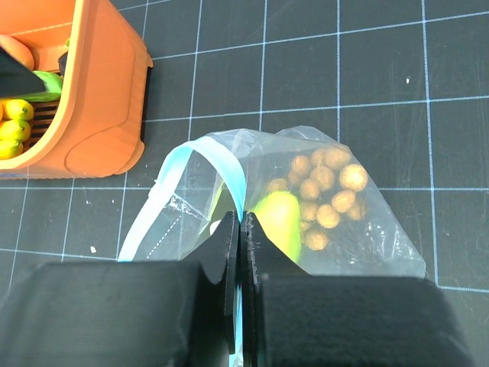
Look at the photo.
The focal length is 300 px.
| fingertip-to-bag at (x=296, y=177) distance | 0.224 m |
